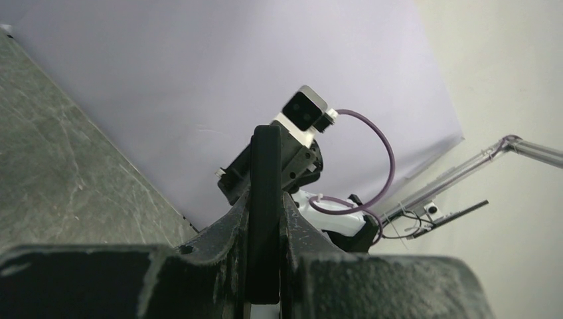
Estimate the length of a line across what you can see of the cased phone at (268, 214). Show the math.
Physical size ≈ 1.2 cm
Endpoints: (248, 214), (281, 215)
Apparent size = √((281 - 248)² + (215 - 214)²) = 33 px
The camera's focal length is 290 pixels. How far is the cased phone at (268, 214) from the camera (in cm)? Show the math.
Distance from the camera = focal length · physical size / apparent size = 290 · 1.2 / 33 = 10.5 cm
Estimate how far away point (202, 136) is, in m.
0.811
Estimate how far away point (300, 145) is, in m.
0.340
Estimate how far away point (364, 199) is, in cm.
95.7
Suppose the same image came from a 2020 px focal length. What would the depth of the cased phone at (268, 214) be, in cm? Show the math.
Distance from the camera = focal length · physical size / apparent size = 2020 · 1.2 / 33 = 73.5 cm
